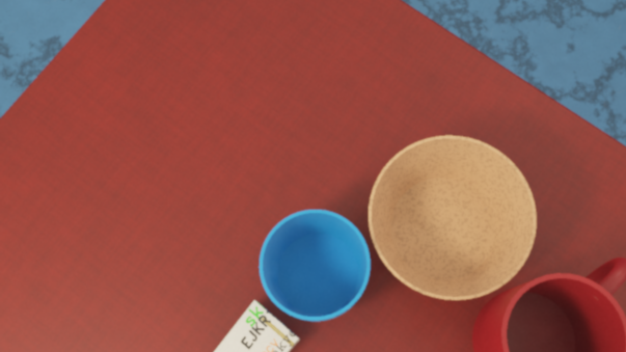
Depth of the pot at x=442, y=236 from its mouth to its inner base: 0.05 m
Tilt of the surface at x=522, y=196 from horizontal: 74 deg
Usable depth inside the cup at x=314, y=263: 0.05 m
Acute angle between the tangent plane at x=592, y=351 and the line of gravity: 0 deg
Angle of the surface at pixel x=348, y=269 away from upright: 90 deg
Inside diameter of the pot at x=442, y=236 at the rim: 0.11 m
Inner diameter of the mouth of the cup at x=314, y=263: 0.07 m
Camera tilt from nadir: 15 deg
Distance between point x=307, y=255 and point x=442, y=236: 0.10 m
